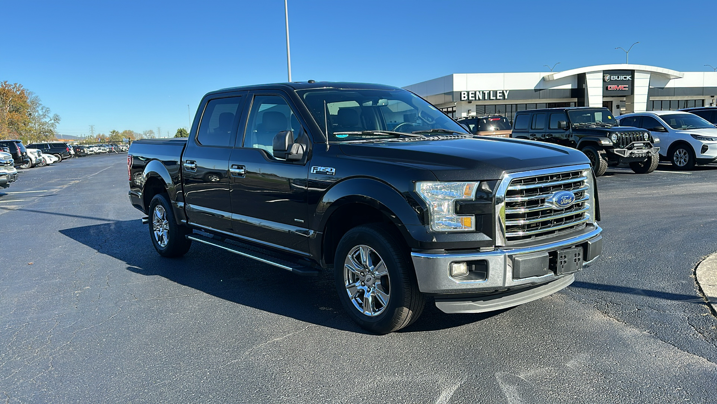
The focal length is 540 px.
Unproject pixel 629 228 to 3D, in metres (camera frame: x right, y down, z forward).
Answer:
(3.99, 0.39, 7.96)

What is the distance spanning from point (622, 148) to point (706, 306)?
1128cm

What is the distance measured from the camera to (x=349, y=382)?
348cm

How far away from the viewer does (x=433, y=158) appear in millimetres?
3912

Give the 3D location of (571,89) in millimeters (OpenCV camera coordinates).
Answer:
(18862, -9976, 47969)

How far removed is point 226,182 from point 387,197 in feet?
7.68

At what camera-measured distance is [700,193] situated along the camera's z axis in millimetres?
11562

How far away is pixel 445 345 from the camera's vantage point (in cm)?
401

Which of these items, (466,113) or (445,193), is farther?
(466,113)

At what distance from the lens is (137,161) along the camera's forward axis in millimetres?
7531

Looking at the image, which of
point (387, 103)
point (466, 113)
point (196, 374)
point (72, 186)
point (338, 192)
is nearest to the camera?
point (196, 374)

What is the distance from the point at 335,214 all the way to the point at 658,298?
303 centimetres

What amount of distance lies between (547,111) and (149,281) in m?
13.5

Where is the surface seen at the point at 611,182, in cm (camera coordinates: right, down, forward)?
(669, -51, 1430)

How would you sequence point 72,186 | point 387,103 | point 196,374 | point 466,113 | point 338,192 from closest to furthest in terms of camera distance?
point 196,374
point 338,192
point 387,103
point 72,186
point 466,113

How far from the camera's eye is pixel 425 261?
3.74 m

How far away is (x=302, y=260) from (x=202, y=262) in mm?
2460

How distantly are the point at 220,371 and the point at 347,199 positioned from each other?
156cm

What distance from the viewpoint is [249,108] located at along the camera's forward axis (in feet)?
18.4

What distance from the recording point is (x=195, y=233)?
659 cm

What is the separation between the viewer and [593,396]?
319 centimetres

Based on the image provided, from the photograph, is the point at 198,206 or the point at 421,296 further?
the point at 198,206
